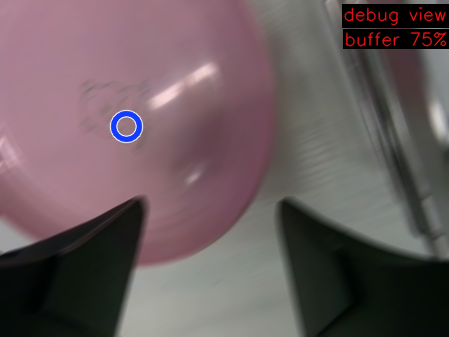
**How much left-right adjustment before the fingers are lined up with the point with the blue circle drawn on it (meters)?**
Left: 0.056m.

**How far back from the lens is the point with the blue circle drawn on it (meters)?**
0.176m.

